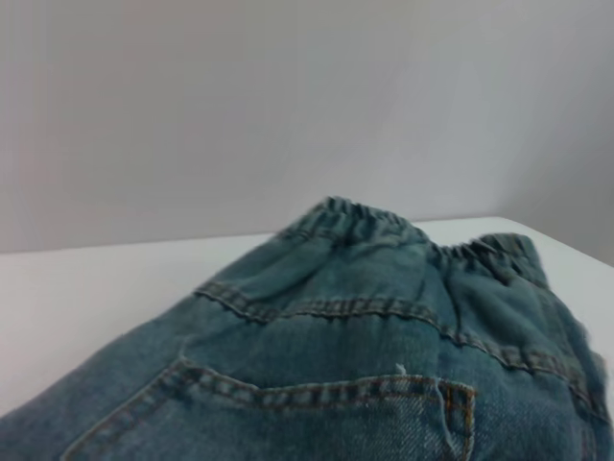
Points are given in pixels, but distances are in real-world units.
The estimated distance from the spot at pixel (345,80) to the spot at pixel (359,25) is 4 centimetres.
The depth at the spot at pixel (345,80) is 44 centimetres.
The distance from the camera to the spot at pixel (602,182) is 87 centimetres.
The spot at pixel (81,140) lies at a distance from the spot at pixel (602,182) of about 78 centimetres.
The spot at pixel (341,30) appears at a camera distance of 42 centimetres.
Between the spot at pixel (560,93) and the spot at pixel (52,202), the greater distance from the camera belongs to the spot at pixel (560,93).
